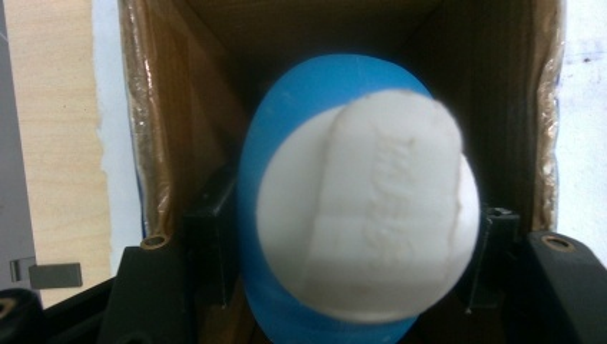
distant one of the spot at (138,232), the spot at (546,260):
spot at (138,232)
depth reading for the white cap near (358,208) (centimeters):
6.1
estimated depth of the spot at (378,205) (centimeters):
6.1
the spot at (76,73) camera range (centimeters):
24.8
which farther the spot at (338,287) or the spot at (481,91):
spot at (481,91)
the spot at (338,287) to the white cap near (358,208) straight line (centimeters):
1.6
